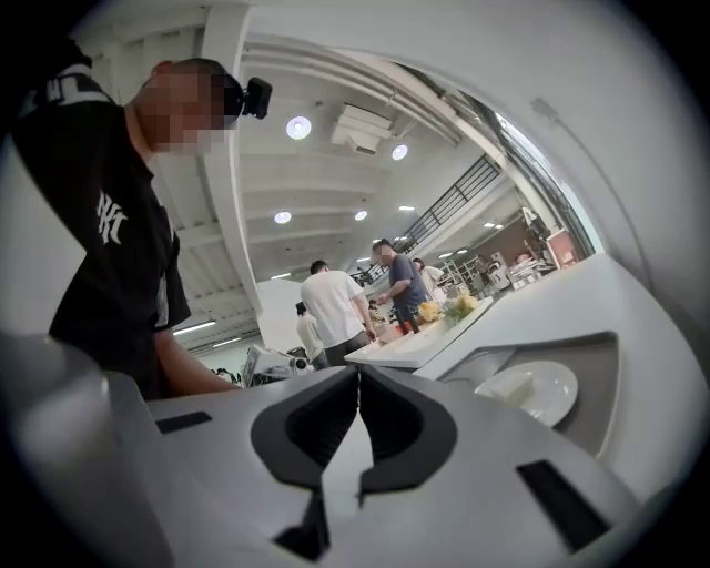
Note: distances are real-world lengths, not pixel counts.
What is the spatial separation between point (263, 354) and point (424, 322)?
1.006 metres

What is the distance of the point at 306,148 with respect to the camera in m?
3.125

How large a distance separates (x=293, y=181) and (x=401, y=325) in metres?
4.402

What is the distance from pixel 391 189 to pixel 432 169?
154.5cm

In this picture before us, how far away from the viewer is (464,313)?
0.826 m

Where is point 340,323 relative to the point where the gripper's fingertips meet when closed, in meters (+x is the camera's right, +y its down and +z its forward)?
(-0.132, 0.277, 1.201)

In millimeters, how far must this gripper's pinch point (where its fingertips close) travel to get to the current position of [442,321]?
1016

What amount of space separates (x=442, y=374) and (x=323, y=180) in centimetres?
495.3

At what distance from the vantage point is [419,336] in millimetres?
861

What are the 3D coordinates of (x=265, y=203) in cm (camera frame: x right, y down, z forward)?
(-246.2, -211.8, 390.0)

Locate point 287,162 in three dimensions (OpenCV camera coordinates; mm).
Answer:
(-1631, -2815, 3246)

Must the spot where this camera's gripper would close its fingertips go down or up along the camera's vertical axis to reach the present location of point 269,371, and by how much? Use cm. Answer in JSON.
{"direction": "down", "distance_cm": 8.2}

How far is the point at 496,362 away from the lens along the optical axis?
0.263 m

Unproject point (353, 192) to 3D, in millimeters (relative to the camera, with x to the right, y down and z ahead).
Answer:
(-129, -2854, 4905)

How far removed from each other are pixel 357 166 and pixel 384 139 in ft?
3.435

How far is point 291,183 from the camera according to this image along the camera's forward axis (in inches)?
148.47

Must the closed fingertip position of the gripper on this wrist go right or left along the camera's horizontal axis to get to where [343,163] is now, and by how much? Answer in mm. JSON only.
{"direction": "left", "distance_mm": 367}

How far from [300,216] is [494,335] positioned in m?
5.386

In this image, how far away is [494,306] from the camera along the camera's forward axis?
2.422 ft

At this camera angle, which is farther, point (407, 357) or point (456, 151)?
point (456, 151)

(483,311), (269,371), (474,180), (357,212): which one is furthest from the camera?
(357,212)

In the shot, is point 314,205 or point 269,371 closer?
point 269,371

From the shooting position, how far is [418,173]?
480.9 centimetres

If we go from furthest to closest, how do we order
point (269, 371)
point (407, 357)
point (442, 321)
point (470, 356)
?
point (442, 321) > point (407, 357) > point (470, 356) > point (269, 371)

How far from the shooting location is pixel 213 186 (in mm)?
958

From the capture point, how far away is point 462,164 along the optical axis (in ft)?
12.583

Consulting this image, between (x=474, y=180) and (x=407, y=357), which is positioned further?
(x=474, y=180)
